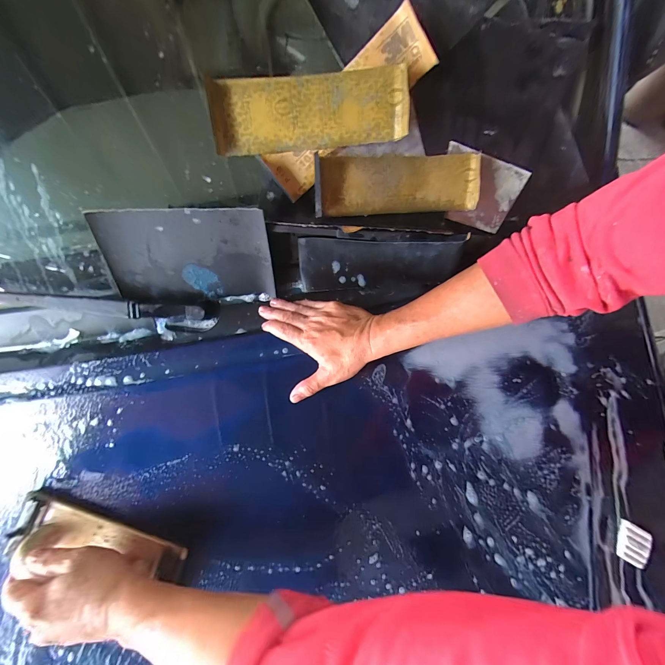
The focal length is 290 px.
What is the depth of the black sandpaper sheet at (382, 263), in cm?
44.2
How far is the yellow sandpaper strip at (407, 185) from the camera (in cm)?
41.6
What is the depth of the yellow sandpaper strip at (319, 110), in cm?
37.7
